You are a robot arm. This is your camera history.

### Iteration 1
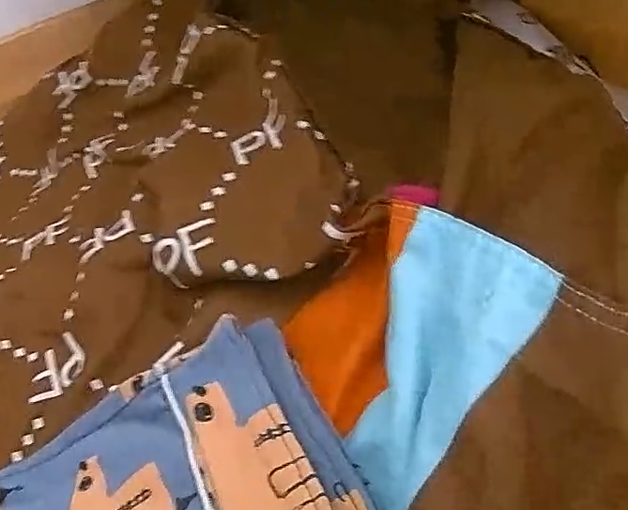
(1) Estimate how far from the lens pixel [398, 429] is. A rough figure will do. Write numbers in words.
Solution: Nineteen centimetres
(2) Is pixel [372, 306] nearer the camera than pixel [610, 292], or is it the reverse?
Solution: Pixel [610, 292]
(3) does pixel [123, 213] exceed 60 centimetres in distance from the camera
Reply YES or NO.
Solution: NO
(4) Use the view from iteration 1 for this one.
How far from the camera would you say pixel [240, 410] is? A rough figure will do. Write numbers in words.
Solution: Twenty-three centimetres

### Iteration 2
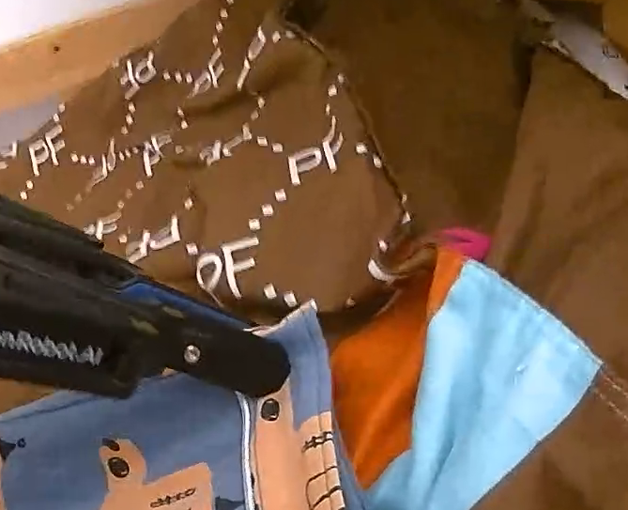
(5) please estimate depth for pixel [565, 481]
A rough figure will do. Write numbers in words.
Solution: Fourteen centimetres
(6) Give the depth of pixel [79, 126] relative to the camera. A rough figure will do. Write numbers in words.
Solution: Fifty-one centimetres
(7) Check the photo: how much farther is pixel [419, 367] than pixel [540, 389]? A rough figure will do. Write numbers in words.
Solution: Five centimetres
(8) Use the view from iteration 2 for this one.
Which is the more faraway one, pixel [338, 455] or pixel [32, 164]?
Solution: Pixel [32, 164]
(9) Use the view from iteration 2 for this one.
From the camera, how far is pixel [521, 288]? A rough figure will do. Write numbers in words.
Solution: Twenty-one centimetres

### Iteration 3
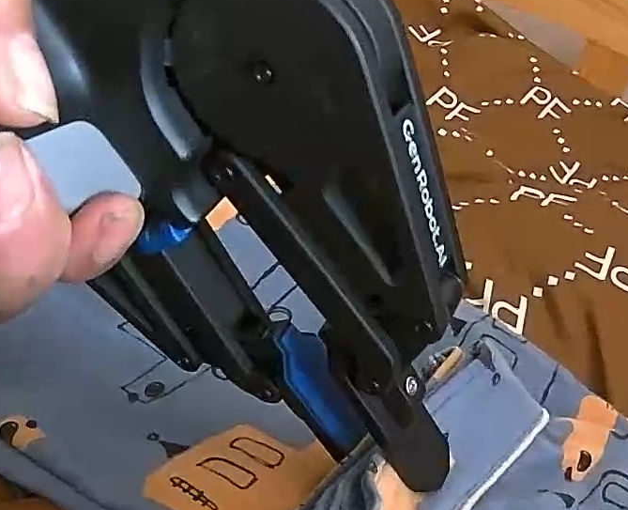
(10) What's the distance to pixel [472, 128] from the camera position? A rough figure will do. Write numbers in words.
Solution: Forty-seven centimetres
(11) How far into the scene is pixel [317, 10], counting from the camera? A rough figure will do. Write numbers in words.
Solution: Eleven centimetres
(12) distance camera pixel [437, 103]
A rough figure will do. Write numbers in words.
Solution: Forty-nine centimetres
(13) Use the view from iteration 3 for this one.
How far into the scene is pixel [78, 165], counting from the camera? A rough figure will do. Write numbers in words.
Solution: Thirteen centimetres

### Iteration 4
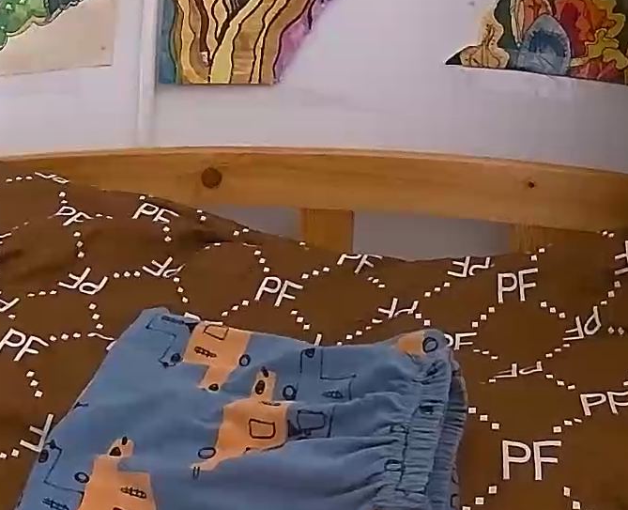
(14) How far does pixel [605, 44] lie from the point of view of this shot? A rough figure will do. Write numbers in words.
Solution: Sixty-three centimetres
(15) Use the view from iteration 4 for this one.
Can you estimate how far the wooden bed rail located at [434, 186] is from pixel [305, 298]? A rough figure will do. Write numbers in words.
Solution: Sixteen centimetres
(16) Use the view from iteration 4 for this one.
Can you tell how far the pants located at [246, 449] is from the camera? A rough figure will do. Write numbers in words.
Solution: Thirty-six centimetres
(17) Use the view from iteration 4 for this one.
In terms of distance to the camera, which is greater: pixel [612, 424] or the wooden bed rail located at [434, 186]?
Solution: The wooden bed rail located at [434, 186]
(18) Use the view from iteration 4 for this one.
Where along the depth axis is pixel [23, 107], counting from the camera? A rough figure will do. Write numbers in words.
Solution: Seventy-five centimetres
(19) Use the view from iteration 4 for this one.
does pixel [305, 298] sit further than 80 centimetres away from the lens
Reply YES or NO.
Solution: NO
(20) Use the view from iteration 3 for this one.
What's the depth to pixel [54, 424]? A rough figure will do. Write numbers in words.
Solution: Twenty centimetres
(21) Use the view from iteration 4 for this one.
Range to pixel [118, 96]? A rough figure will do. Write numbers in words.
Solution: Seventy-three centimetres
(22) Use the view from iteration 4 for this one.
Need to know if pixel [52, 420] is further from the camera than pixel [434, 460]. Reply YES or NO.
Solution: YES
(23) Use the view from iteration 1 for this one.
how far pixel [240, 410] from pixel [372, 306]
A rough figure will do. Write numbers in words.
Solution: Six centimetres
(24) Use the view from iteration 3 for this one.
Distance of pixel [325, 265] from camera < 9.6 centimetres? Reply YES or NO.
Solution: NO
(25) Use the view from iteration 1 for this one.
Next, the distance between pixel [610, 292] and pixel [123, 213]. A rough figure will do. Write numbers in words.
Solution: Twenty-five centimetres
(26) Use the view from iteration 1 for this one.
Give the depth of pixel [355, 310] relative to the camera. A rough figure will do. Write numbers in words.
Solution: Twenty-four centimetres
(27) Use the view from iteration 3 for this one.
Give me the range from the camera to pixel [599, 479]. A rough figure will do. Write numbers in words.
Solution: Twenty-two centimetres
